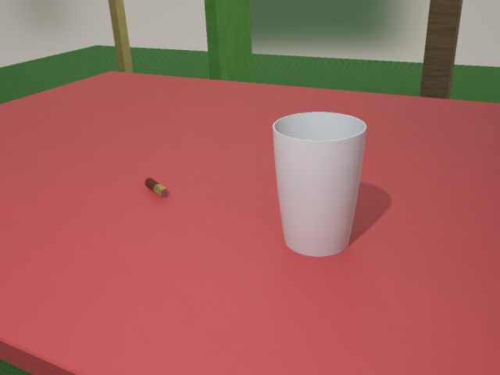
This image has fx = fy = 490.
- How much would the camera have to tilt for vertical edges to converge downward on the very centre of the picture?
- 65°
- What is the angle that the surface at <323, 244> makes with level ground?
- 83°
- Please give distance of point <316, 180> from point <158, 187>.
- 28 cm
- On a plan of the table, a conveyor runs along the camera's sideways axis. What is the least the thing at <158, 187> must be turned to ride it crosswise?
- 35°
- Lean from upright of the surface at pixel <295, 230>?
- 7°
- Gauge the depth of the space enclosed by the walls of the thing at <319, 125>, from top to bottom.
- 14 cm
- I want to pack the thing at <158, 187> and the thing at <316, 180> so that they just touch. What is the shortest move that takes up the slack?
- 19 cm
